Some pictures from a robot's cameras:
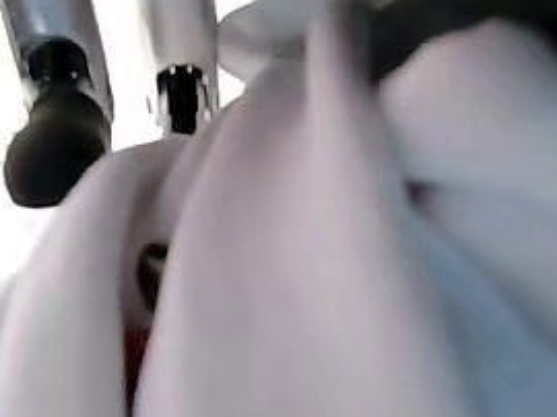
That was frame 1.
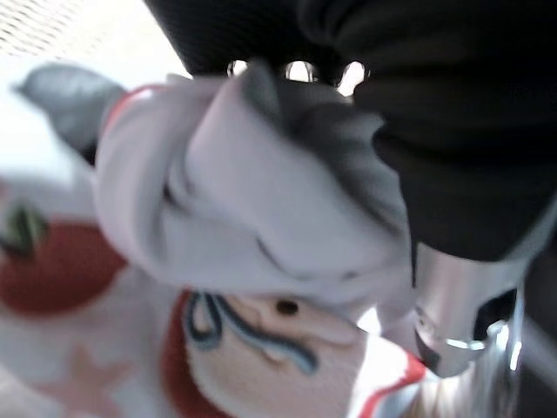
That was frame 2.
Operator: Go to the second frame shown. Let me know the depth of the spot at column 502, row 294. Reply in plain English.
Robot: Roughly 7.4 centimetres from the viewpoint.
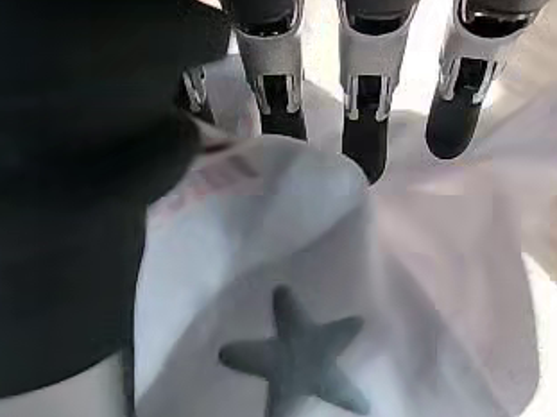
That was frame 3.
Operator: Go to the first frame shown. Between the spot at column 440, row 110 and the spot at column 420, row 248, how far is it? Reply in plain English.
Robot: 1.5 centimetres
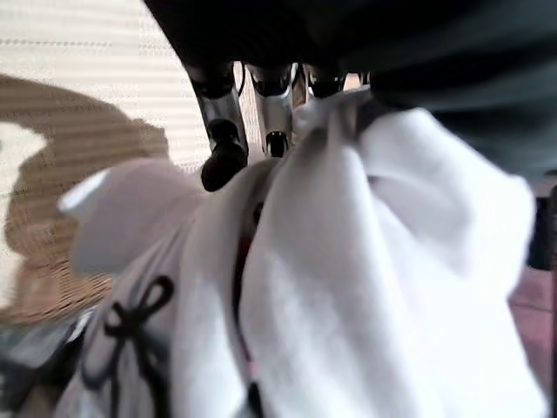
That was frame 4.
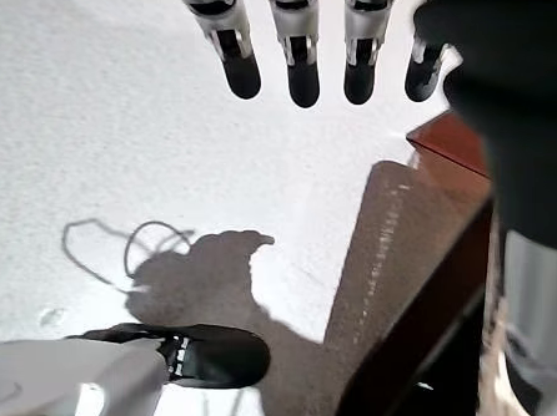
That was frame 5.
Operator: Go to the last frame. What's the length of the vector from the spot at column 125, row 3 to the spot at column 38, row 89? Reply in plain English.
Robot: Looks like 16.7 centimetres.
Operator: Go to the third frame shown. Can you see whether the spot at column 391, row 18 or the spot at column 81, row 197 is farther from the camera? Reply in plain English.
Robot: The spot at column 391, row 18, it's more distant.
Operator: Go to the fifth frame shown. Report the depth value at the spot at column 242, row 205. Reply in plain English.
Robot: Close to 51.8 centimetres.
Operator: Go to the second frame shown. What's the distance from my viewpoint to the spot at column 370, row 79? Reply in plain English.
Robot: Approximately 6.2 centimetres.
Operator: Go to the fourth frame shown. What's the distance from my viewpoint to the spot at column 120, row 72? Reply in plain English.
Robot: Around 27.2 centimetres.
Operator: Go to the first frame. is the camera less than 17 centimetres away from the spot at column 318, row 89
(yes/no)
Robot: Yes
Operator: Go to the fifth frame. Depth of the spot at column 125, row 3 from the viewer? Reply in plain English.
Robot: The camera is 55.2 centimetres from the spot at column 125, row 3.
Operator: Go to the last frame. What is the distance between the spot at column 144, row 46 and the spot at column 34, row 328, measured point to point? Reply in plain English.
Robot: It comes to 36.7 centimetres.
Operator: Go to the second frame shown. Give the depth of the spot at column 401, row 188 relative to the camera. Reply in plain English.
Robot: Its depth is about 7.1 centimetres.
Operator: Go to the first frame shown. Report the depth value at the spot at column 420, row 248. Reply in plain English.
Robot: Roughly 7.1 centimetres.
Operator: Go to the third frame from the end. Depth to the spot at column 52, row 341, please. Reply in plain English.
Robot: I'd estimate 6.9 centimetres.
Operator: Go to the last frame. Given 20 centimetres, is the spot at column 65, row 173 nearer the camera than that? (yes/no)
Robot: No
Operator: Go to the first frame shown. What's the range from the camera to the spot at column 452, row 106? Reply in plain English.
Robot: Around 7.3 centimetres.
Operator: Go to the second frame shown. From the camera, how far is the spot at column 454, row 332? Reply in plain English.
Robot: That's 8.2 centimetres.
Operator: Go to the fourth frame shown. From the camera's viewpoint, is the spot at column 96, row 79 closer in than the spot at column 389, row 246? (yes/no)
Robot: No
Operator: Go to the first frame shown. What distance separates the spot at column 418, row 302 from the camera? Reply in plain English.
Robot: Around 6.7 centimetres.
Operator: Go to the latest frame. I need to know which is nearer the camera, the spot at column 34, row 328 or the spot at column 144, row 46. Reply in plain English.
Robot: The spot at column 34, row 328 is closest.
